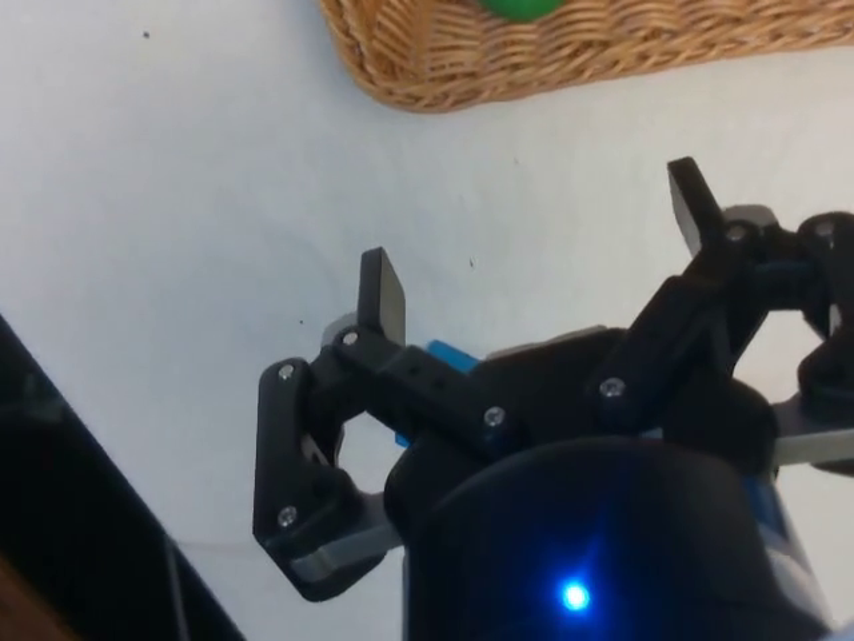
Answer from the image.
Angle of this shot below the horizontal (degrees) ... 49°
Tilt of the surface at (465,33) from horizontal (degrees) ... 63°
